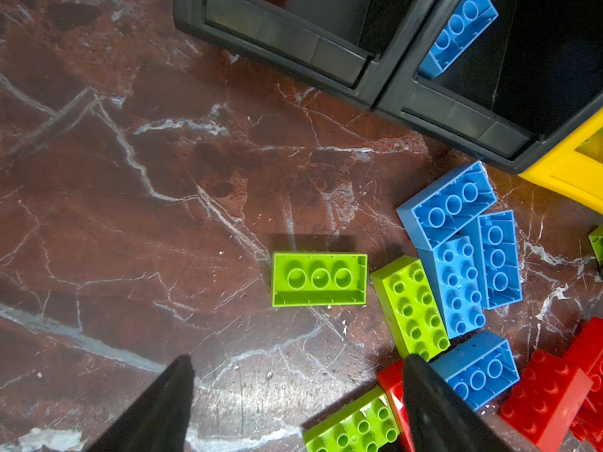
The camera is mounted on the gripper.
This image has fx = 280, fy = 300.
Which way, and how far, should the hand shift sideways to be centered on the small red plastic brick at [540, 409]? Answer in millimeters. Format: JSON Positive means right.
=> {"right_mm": 182}
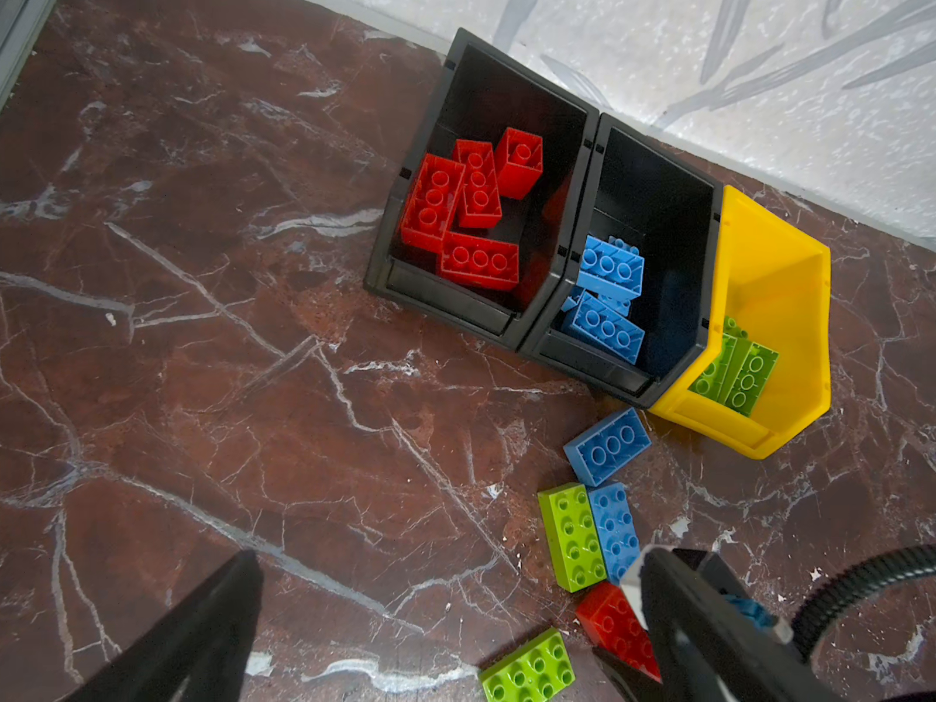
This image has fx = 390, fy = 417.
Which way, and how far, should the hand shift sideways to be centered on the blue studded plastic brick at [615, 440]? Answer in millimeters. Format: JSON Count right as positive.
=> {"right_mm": 131}
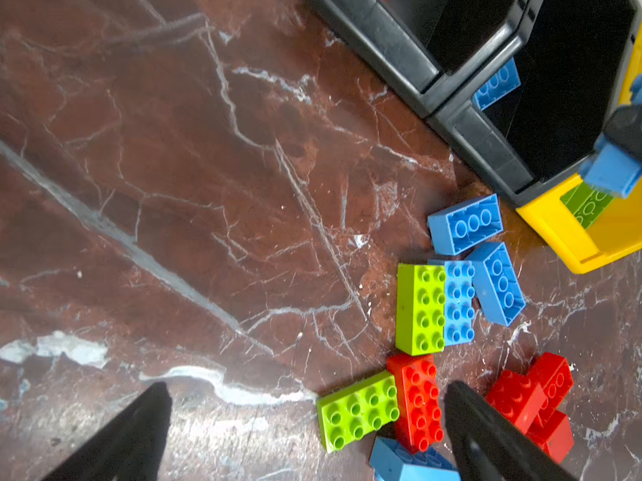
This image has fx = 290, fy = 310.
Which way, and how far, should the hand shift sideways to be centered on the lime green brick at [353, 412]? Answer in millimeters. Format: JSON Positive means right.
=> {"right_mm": 33}
